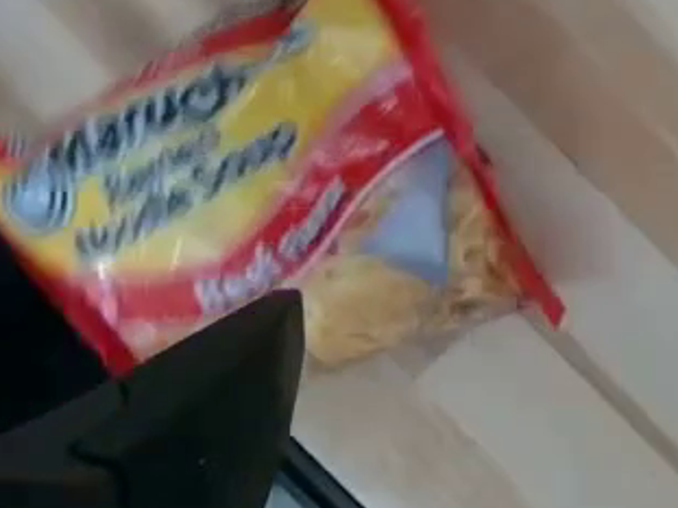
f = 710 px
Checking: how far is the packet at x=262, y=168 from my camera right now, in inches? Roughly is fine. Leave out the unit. 7
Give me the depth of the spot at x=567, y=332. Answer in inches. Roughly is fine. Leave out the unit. 8
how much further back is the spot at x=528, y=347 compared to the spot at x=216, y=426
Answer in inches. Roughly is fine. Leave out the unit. 5
